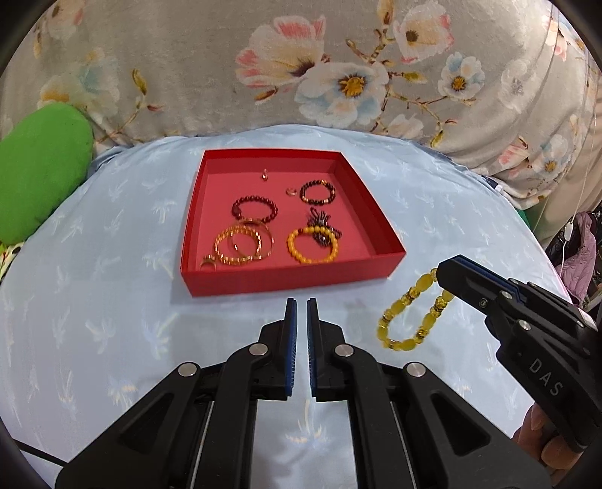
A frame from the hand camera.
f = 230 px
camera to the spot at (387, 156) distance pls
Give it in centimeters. 46.4 cm.
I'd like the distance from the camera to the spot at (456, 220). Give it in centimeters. 40.8 cm.
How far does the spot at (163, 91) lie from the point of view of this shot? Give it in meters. 0.348 m.
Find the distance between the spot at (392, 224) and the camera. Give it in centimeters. 35.7 cm.
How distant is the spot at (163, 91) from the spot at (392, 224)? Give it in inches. 20.9 in.
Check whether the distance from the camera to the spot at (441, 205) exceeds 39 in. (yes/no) No.
